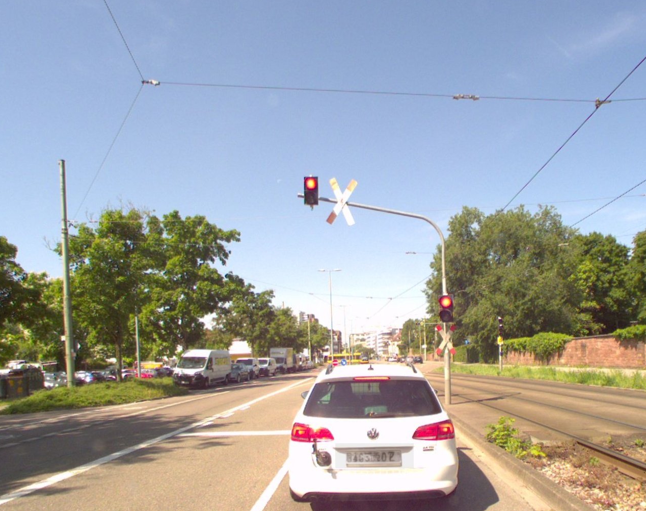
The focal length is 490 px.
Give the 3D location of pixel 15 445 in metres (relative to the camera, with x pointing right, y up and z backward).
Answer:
(-6.23, -3.83, -9.94)

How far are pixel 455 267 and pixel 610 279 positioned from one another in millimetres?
33680

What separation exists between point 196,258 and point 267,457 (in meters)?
29.5

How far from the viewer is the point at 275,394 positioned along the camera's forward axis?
2106cm

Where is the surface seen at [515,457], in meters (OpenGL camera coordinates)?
(2.58, -2.63, -6.05)

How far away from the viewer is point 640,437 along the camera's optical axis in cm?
714

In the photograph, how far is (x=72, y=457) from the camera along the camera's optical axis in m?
7.96

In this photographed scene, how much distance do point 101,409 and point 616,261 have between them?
78.2 metres

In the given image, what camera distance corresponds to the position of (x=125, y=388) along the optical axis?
76.3 feet

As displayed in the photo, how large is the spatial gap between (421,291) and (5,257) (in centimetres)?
4717

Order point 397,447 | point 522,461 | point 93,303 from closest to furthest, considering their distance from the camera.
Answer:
point 397,447 < point 522,461 < point 93,303

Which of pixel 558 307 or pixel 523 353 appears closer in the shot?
pixel 523 353

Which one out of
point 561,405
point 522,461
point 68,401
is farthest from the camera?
point 68,401

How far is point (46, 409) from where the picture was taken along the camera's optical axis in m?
19.6

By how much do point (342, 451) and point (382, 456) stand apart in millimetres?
520

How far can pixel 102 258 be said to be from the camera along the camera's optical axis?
24788mm

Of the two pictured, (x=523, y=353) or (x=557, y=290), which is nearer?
(x=523, y=353)

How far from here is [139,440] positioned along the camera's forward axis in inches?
372

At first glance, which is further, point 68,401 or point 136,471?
point 68,401

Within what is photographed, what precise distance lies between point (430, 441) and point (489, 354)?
54189 mm

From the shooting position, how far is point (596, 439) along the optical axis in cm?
723

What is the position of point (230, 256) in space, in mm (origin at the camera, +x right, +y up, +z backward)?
(-6542, -295, -36854)

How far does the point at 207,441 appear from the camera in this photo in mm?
8910
